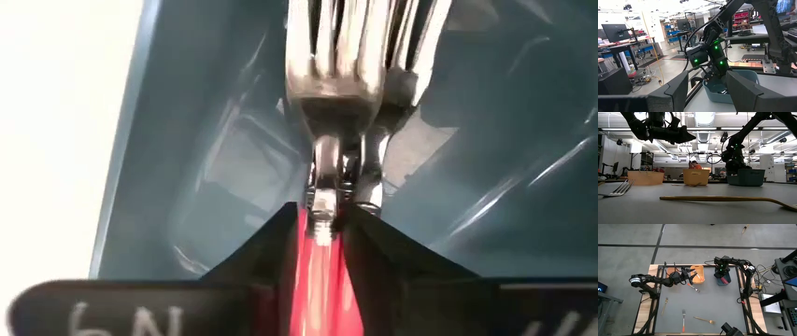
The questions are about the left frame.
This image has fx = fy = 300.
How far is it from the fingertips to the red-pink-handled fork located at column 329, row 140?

Approximately 3.0 cm.

